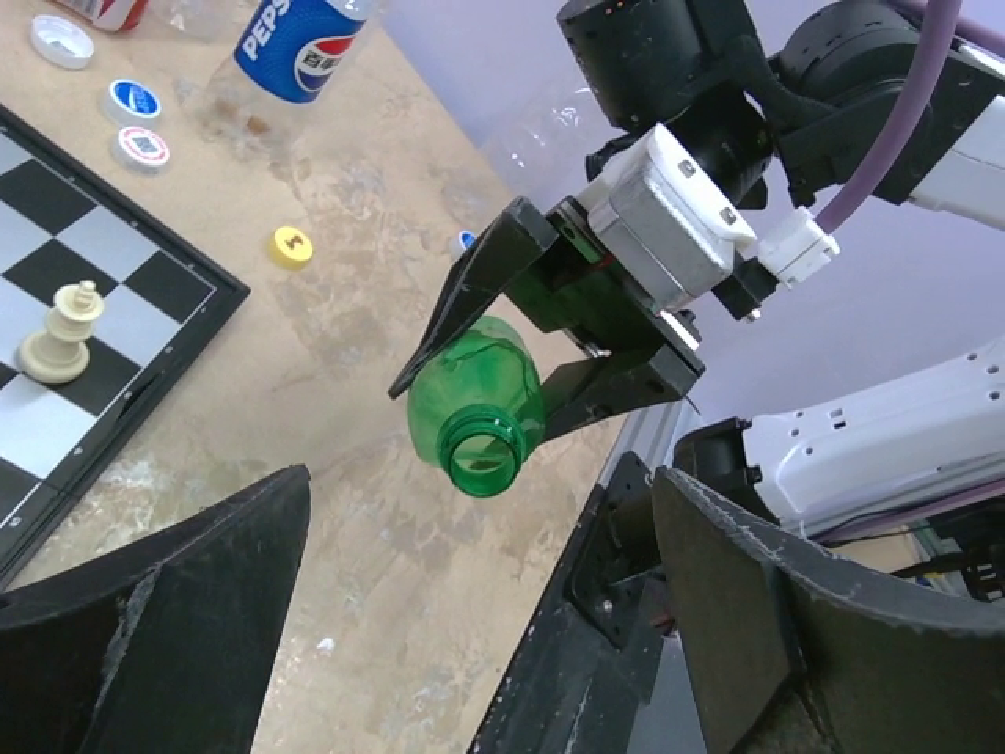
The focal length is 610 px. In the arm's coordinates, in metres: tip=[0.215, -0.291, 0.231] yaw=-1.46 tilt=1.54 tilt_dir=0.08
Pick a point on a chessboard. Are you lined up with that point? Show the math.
Chessboard: at (71, 231)
Where the gripper would land if lowered straight down: (170, 667)
Offset right in the image ≈ -0.120 m
Offset up in the image ≈ 0.183 m
Image right, in the arm's axes = (cos(yaw), sin(yaw)) = (cos(-1.46), sin(-1.46)) = (0.111, -0.994)
Image up, in the arm's axes = (-sin(yaw), cos(yaw)) = (0.994, 0.111)
Move = offset right × image right + offset up × image up = -0.120 × (0.111, -0.994) + 0.183 × (0.994, 0.111) = (0.169, 0.140) m
Target = tip + move = (0.215, -0.291) + (0.169, 0.140) = (0.384, -0.151) m
Length of the move = √(0.169² + 0.140²) = 0.219 m
Lined up (within 0.02 m)? 0.219 ≥ 0.02, so no
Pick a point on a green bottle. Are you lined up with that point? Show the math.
Green bottle: at (476, 401)
Where the gripper would land if lowered straight down: (170, 667)
Offset right in the image ≈ 0.033 m
Offset up in the image ≈ 0.067 m
Image right, in the arm's axes = (cos(yaw), sin(yaw)) = (cos(-1.46), sin(-1.46)) = (0.111, -0.994)
Image up, in the arm's axes = (-sin(yaw), cos(yaw)) = (0.994, 0.111)
Move = offset right × image right + offset up × image up = 0.033 × (0.111, -0.994) + 0.067 × (0.994, 0.111) = (0.070, -0.025) m
Target = tip + move = (0.215, -0.291) + (0.070, -0.025) = (0.285, -0.316) m
Length of the move = √(0.070² + (-0.025)²) = 0.074 m
Lined up (within 0.02 m)? 0.074 ≥ 0.02, so no
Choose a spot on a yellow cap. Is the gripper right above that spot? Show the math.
Yellow cap: at (291, 250)
Where the gripper would land if lowered straight down: (170, 667)
Offset right in the image ≈ -0.013 m (measured parallel to the ground, though from here the point appears right of the landing spot)
Offset up in the image ≈ 0.268 m
Image right, in the arm's axes = (cos(yaw), sin(yaw)) = (cos(-1.46), sin(-1.46)) = (0.111, -0.994)
Image up, in the arm's axes = (-sin(yaw), cos(yaw)) = (0.994, 0.111)
Move = offset right × image right + offset up × image up = -0.013 × (0.111, -0.994) + 0.268 × (0.994, 0.111) = (0.265, 0.043) m
Target = tip + move = (0.215, -0.291) + (0.265, 0.043) = (0.480, -0.248) m
Length of the move = √(0.265² + 0.043²) = 0.268 m
Lined up (within 0.02 m)? 0.268 ≥ 0.02, so no
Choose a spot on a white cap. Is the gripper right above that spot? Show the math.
White cap: at (142, 150)
Where the gripper would land if lowered straight down: (170, 667)
Offset right in the image ≈ -0.118 m
Offset up in the image ≈ 0.277 m
Image right, in the arm's axes = (cos(yaw), sin(yaw)) = (cos(-1.46), sin(-1.46)) = (0.111, -0.994)
Image up, in the arm's axes = (-sin(yaw), cos(yaw)) = (0.994, 0.111)
Move = offset right × image right + offset up × image up = -0.118 × (0.111, -0.994) + 0.277 × (0.994, 0.111) = (0.262, 0.148) m
Target = tip + move = (0.215, -0.291) + (0.262, 0.148) = (0.477, -0.143) m
Length of the move = √(0.262² + 0.148²) = 0.301 m
Lined up (within 0.02 m)? 0.301 ≥ 0.02, so no
